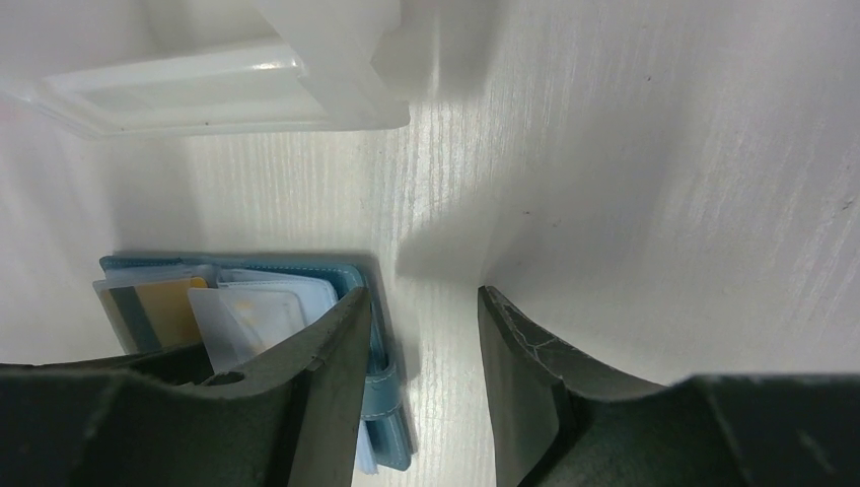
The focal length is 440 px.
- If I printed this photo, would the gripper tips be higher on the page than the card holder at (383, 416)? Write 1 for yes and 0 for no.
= 1
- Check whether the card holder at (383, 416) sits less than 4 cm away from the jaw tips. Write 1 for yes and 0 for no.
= 0
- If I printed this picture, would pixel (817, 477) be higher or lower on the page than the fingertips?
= lower
